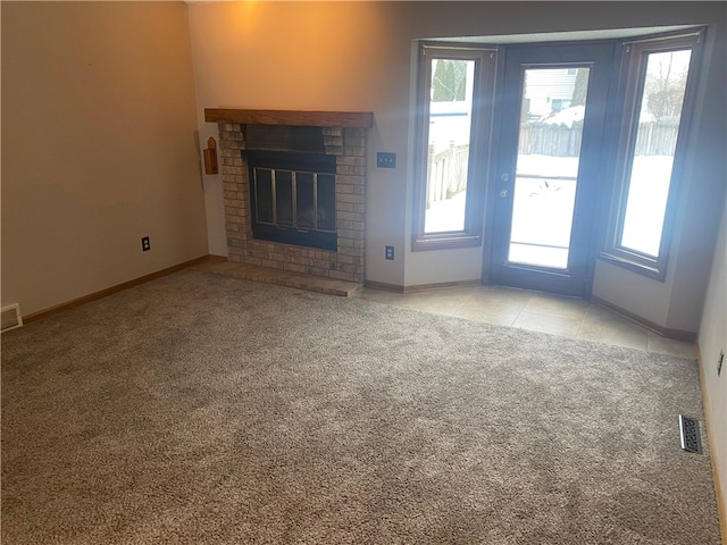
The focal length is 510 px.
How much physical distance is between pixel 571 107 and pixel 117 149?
370 cm

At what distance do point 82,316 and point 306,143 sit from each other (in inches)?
90.1

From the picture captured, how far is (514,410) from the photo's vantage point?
2652 millimetres

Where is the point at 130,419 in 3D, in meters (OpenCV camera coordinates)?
(-1.19, 0.75, 2.59)

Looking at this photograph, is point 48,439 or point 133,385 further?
point 133,385

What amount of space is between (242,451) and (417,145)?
276 cm

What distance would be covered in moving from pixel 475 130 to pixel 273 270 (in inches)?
88.1

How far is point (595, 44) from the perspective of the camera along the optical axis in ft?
12.2

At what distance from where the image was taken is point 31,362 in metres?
3.16

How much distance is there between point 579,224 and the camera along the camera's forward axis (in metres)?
4.13

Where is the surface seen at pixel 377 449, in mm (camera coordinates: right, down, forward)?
(66, 820, 2350)

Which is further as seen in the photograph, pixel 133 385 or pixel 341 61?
pixel 341 61

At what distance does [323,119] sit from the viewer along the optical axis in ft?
13.7

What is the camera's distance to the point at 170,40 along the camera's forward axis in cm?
455

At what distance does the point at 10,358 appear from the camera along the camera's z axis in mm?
3225

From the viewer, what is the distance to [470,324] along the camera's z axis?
12.3ft

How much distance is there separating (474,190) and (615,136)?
1.13 metres

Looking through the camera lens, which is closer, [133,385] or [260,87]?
[133,385]

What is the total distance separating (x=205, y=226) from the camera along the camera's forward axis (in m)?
5.26

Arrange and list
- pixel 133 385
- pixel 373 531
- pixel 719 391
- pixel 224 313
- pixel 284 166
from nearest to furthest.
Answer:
pixel 373 531, pixel 719 391, pixel 133 385, pixel 224 313, pixel 284 166

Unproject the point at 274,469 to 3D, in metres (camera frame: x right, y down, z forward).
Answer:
(-0.39, 0.86, 2.22)

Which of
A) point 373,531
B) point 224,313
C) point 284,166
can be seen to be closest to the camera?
point 373,531

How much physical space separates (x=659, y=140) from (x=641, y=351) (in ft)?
4.82
